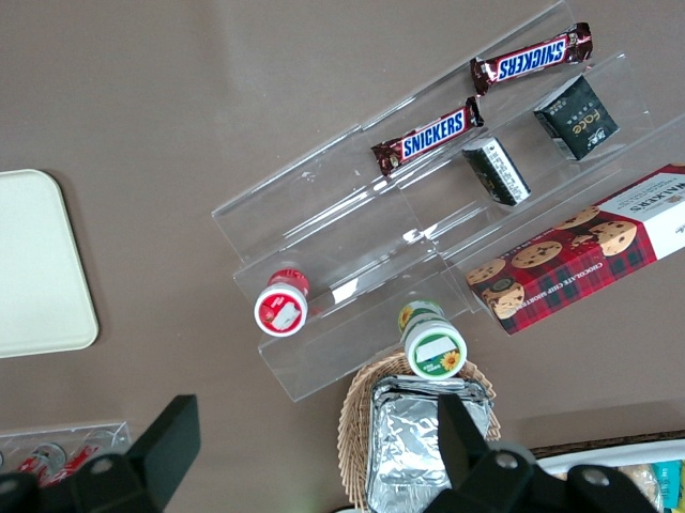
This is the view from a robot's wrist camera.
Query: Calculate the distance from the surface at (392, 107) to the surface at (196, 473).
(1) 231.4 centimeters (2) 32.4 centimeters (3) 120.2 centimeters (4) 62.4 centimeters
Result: 4
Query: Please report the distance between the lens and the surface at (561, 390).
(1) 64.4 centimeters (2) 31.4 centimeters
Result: 1
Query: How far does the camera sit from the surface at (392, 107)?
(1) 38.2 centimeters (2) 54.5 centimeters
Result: 2
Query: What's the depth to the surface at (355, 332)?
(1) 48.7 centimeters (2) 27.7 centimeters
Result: 1
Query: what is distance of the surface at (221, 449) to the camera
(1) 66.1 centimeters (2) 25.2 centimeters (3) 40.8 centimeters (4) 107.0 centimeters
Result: 1
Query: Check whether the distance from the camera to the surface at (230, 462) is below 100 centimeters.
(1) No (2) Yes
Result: 2
